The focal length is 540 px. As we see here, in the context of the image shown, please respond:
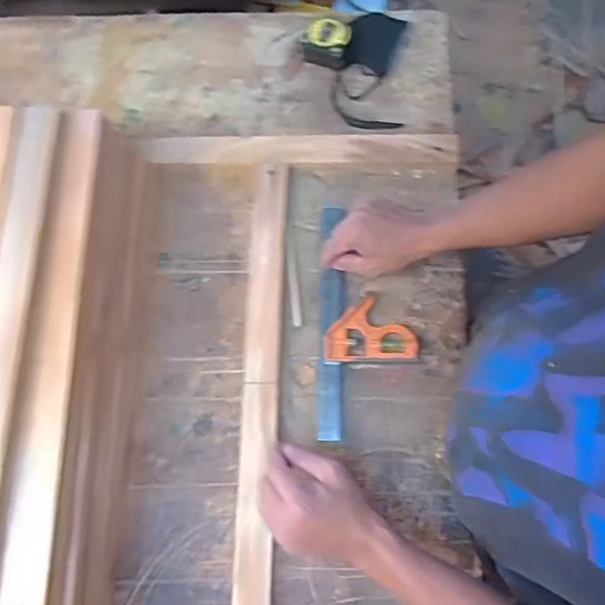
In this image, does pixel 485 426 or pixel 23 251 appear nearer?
pixel 485 426

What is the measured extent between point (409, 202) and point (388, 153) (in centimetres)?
7.4

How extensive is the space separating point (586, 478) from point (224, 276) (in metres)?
0.517

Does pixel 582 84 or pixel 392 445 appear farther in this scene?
pixel 582 84

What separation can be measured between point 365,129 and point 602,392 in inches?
21.96

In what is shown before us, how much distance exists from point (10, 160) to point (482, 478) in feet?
1.921

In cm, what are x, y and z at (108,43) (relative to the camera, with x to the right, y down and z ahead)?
(-29.3, -39.3, 86.3)

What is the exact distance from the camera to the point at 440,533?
1.957ft

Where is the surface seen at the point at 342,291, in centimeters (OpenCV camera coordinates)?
(5.5, -1.5, 72.0)

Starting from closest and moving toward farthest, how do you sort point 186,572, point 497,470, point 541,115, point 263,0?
point 497,470 < point 186,572 < point 263,0 < point 541,115

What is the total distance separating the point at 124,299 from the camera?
0.682 metres

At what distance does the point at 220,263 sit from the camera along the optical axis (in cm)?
73.1

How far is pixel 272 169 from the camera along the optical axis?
29.19 inches

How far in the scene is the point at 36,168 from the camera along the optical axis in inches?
24.93

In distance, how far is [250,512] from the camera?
614 mm

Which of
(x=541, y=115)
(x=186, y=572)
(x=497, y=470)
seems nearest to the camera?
(x=497, y=470)

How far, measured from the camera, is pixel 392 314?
680 millimetres

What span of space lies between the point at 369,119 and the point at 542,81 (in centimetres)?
143.5

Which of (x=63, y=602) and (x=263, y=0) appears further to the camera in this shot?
(x=263, y=0)

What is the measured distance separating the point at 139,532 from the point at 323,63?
67.9 cm

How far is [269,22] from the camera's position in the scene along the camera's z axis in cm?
84.7

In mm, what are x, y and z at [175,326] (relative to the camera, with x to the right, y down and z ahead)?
(-162, 31, 711)

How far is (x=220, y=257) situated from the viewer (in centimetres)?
73.5
